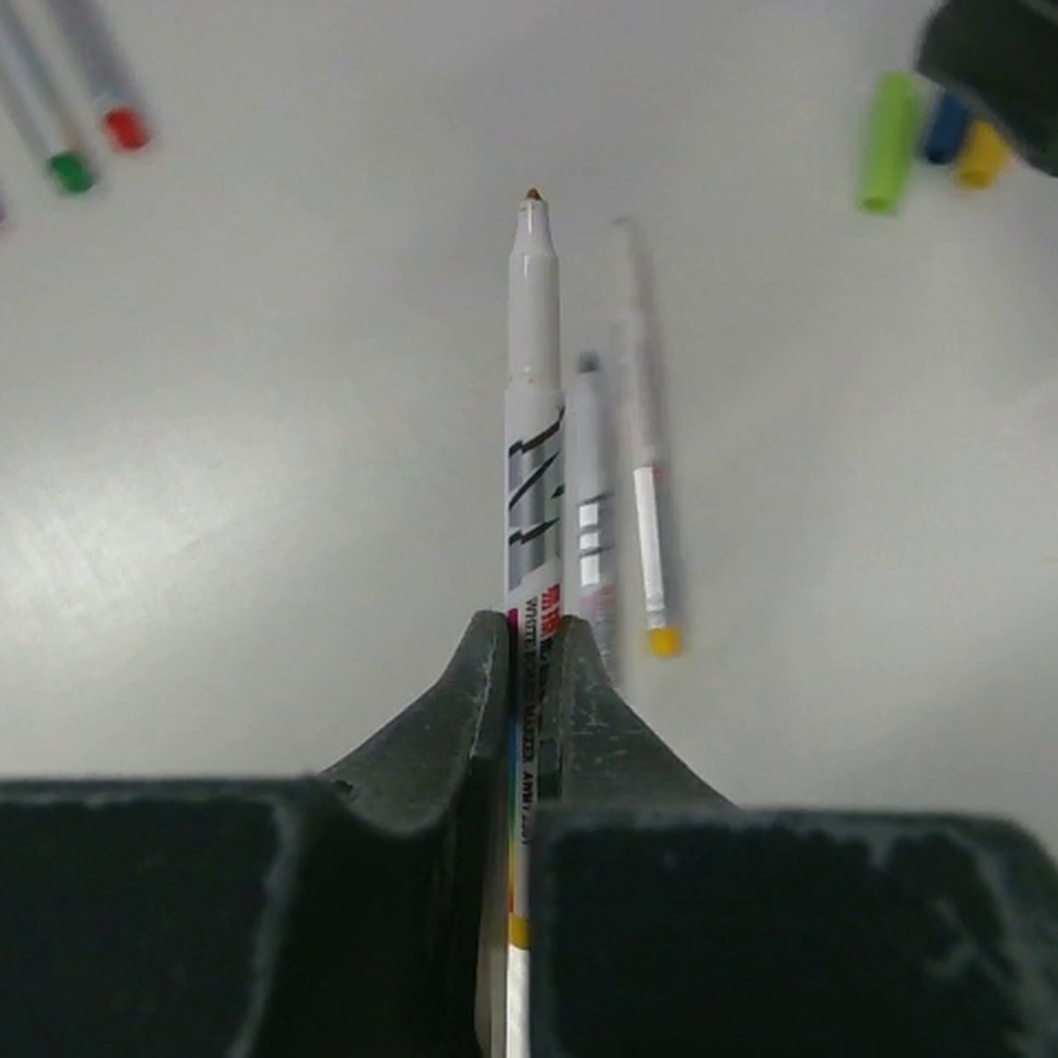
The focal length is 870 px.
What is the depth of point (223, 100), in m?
0.26
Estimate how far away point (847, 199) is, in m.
0.27
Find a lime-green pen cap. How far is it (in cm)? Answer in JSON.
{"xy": [895, 93], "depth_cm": 26.4}
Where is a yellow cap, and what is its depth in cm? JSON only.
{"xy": [664, 640], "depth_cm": 24.4}
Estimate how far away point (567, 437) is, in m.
0.25
